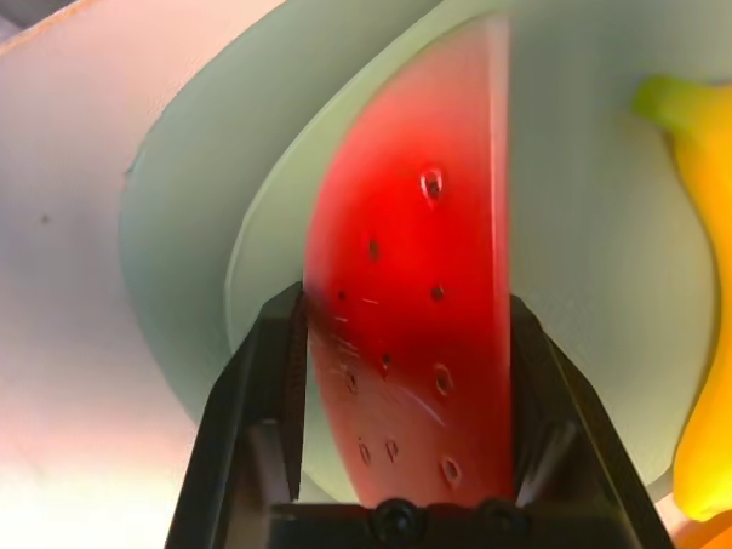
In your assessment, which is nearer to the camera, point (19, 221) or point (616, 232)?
point (19, 221)

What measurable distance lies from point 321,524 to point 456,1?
0.374 ft

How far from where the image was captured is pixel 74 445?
132 millimetres

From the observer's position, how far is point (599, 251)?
0.142 m

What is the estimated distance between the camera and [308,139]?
0.387ft

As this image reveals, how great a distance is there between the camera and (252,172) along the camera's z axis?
118 millimetres

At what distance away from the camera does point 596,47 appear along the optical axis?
0.123 metres

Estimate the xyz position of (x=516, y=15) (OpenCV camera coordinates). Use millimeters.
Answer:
(37, -64, 117)

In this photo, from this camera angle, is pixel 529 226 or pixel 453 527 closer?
pixel 453 527

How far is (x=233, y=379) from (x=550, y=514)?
5.6 cm

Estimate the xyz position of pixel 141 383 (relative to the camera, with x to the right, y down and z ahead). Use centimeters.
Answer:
(-6.2, 3.0, 12.9)

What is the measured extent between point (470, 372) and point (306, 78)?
77 mm

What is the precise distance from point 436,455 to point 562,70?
10.1cm

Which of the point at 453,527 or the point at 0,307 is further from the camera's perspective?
the point at 0,307

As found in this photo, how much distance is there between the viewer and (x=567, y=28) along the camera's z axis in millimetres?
120

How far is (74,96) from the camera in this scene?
0.343 feet

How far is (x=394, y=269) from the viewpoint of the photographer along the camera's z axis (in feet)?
0.335
